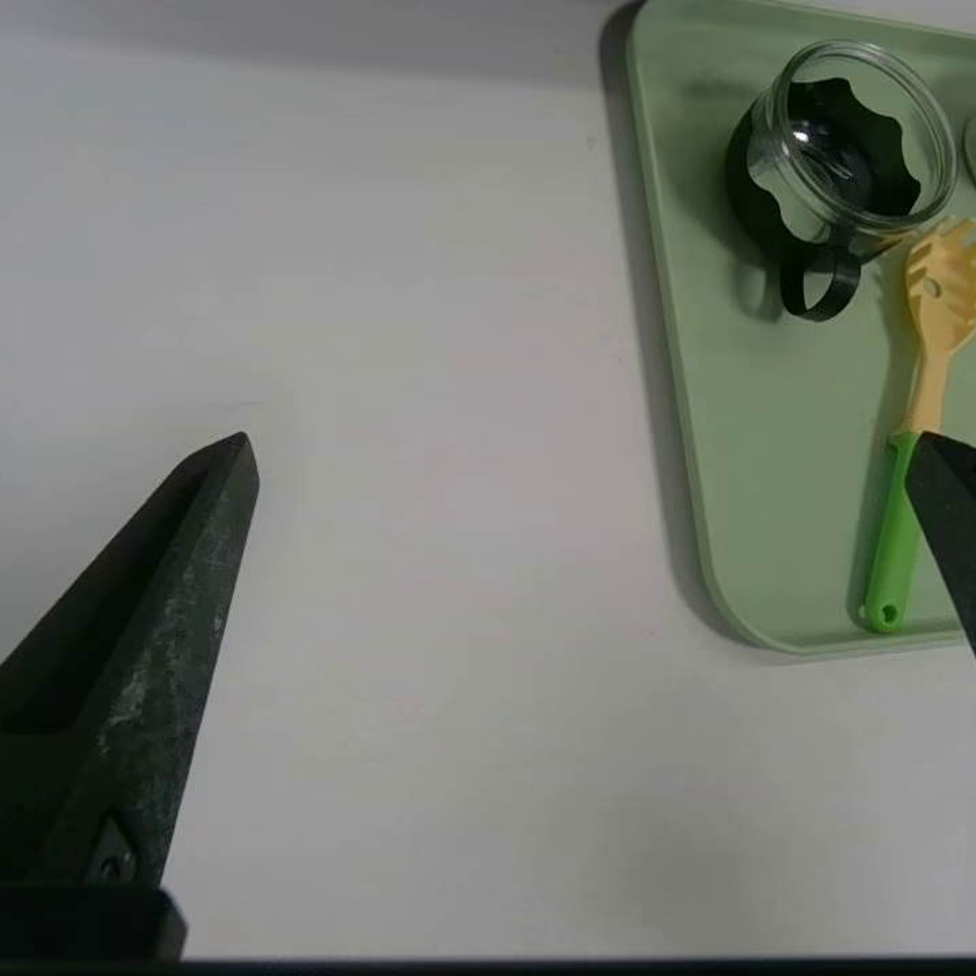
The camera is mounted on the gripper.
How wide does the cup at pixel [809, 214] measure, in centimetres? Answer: 8.7
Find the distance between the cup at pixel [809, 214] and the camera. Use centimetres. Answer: 30.6
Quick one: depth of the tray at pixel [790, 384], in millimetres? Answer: 332
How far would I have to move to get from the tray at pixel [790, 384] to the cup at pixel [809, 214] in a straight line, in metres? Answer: 0.062
